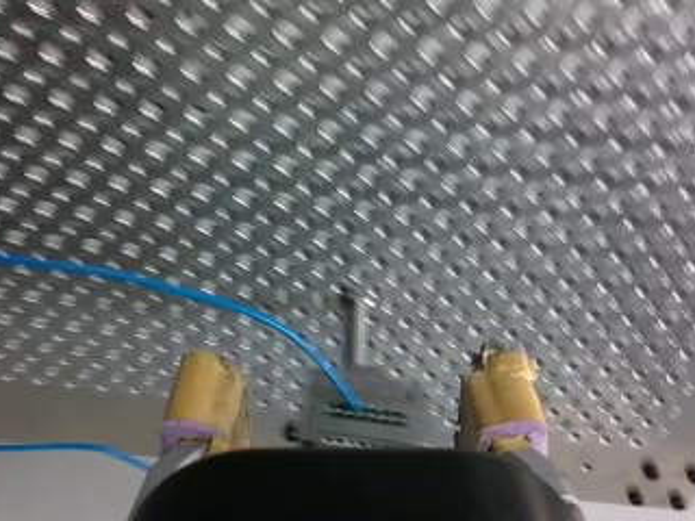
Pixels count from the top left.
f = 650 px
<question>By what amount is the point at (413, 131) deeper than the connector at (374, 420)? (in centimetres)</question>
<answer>6.3</answer>
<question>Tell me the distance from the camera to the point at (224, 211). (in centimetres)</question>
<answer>33.1</answer>
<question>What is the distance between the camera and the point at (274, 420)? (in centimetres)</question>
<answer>42.2</answer>
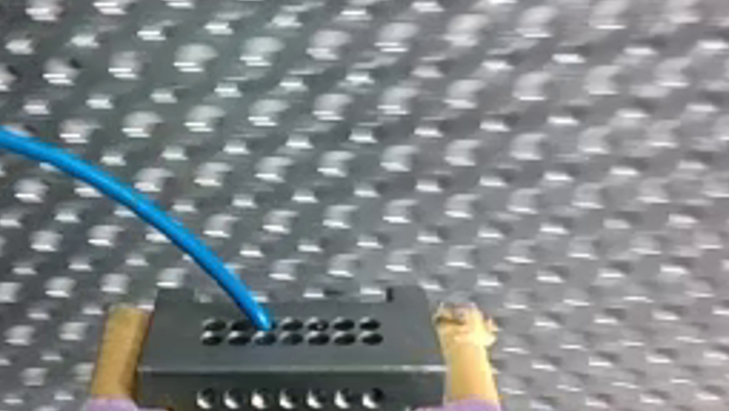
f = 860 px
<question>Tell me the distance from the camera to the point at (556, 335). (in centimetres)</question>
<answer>31.3</answer>
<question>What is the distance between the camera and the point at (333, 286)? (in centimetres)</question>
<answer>29.9</answer>
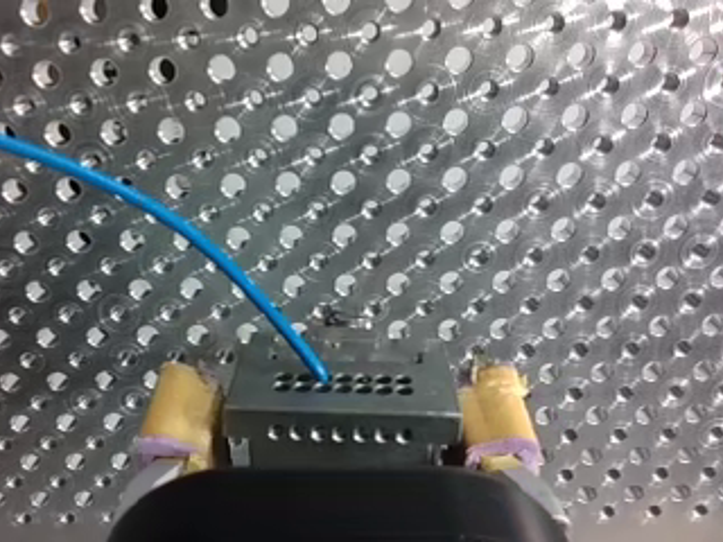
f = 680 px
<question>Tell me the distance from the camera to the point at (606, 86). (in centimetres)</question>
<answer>23.5</answer>
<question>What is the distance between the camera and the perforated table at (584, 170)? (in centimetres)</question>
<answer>24.6</answer>
